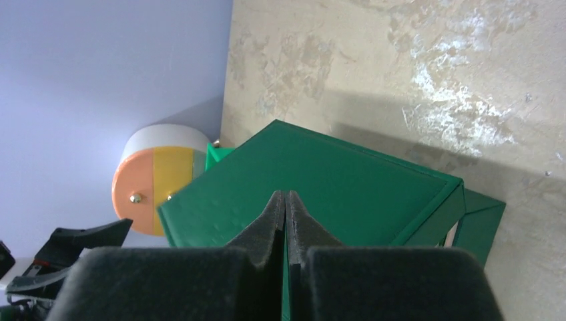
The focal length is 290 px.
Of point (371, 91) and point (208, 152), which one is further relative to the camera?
point (208, 152)

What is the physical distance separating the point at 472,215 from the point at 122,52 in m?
0.714

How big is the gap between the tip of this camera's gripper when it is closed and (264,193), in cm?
10.6

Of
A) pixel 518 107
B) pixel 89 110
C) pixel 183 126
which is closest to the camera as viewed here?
pixel 518 107

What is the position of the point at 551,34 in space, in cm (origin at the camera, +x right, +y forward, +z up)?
(17.3, 18.9, 8.6)

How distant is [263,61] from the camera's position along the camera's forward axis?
532 millimetres

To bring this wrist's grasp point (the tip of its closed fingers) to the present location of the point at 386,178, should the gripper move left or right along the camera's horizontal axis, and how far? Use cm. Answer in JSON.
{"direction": "right", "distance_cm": 7.4}

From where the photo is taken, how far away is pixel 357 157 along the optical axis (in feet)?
0.805

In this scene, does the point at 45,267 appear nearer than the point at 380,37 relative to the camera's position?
No

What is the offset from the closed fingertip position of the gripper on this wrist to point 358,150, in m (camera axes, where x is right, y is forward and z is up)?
(0.063, 0.105, 0.029)

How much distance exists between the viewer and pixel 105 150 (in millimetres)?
694

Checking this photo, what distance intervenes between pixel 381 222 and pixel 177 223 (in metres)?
0.183

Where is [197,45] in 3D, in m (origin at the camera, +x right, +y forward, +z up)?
(-0.220, 0.700, 0.289)

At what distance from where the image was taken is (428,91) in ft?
0.866

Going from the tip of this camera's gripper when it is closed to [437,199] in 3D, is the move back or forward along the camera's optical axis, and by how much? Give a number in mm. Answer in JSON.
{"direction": "forward", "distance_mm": 35}

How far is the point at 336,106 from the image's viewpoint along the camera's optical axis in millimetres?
372

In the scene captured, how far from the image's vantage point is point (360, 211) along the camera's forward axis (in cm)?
19.9

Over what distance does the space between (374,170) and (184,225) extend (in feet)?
0.566

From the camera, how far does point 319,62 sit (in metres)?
0.397

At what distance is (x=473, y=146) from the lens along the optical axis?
0.233 m

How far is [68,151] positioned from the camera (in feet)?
2.159

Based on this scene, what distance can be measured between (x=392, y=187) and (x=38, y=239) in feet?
2.829

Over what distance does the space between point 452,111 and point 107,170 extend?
2.484 feet

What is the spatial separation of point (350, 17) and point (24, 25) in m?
0.612

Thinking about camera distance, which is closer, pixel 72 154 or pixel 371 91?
pixel 371 91

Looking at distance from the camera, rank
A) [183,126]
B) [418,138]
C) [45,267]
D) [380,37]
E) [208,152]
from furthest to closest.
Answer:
[183,126] → [208,152] → [45,267] → [380,37] → [418,138]

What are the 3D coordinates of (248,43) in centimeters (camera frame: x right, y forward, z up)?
(-8.1, 58.5, 24.7)
